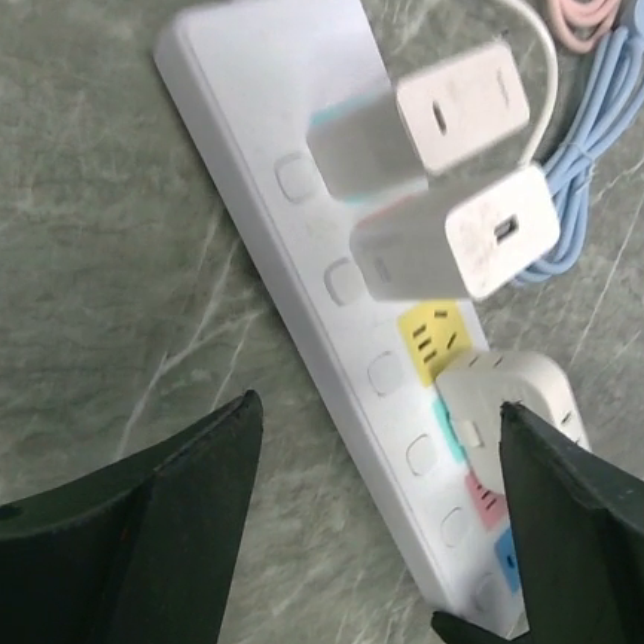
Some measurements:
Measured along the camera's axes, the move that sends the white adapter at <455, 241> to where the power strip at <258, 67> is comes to 7cm left, 6cm up and 1cm forward.
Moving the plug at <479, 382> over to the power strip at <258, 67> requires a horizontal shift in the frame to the left.
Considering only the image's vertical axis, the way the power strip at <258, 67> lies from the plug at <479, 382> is up.
